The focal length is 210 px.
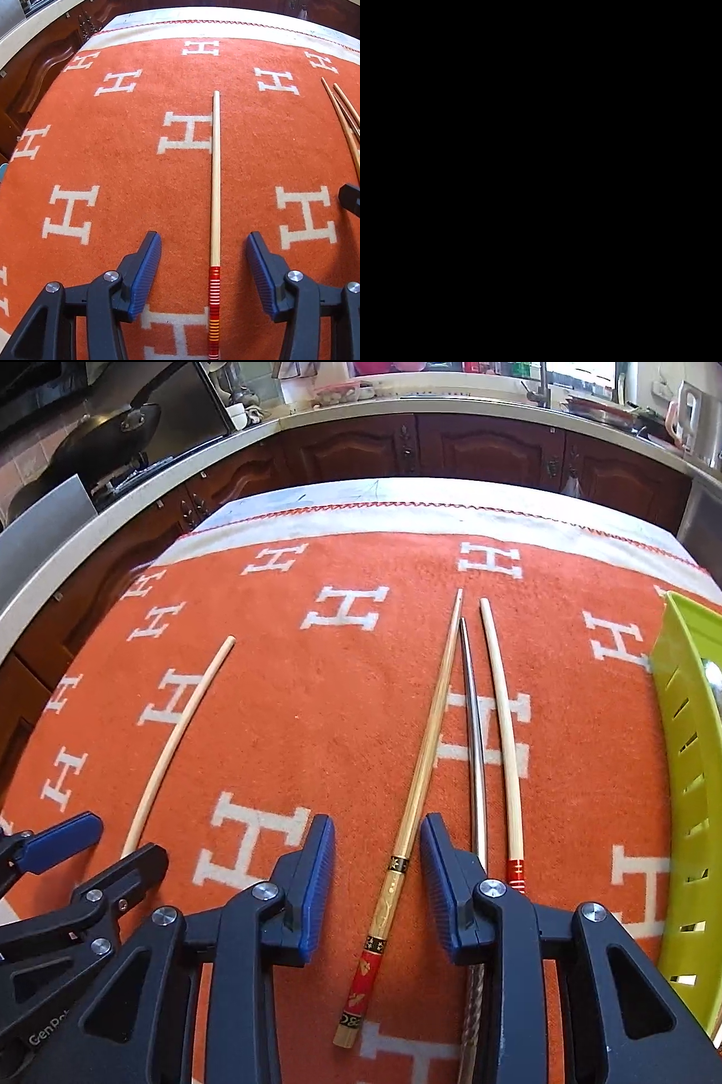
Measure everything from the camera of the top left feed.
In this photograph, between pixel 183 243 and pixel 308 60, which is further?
pixel 308 60

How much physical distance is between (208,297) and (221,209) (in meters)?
0.057

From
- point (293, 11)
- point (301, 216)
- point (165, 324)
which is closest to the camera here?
point (165, 324)

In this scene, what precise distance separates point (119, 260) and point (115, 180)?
0.192 feet

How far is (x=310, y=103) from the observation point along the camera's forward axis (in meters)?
0.171

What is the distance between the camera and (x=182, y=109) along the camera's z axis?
0.177 metres

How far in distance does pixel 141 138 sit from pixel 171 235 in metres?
0.082

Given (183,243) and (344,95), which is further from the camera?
(344,95)

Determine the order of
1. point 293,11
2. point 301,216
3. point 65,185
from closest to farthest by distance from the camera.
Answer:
point 301,216 → point 65,185 → point 293,11

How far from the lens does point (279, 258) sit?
0.086 metres

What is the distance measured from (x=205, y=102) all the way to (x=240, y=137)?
4.8 centimetres

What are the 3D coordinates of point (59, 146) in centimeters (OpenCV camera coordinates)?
(-11.6, -3.1, 17.3)

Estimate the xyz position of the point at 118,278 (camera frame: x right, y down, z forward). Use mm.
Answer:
(-26, 40, 77)

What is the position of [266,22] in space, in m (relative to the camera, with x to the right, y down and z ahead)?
(0.150, -0.294, 0.282)

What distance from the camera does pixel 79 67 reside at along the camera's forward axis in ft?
0.787

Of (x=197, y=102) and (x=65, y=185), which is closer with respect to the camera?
(x=65, y=185)

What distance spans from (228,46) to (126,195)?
8.94 inches

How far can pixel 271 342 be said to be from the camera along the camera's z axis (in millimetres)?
88

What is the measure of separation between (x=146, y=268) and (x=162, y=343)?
0.186 ft

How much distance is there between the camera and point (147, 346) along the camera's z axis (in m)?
0.096

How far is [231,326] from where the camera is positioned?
0.098 m

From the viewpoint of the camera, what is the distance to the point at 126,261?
91mm

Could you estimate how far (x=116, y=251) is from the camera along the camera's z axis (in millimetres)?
126
